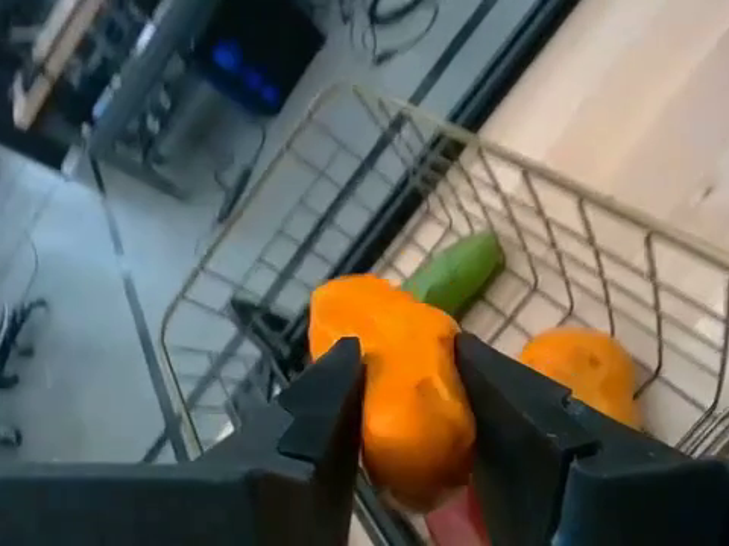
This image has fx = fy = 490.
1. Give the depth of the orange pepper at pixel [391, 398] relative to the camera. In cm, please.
Around 8.6 centimetres.
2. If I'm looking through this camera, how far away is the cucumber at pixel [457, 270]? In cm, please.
Around 31.9 centimetres.
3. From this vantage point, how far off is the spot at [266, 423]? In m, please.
Around 0.066 metres.
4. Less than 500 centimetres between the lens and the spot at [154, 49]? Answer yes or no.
Yes.
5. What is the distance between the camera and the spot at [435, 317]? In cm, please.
Around 10.6 centimetres.
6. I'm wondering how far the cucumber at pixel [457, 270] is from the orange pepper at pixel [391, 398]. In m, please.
Around 0.241 metres.
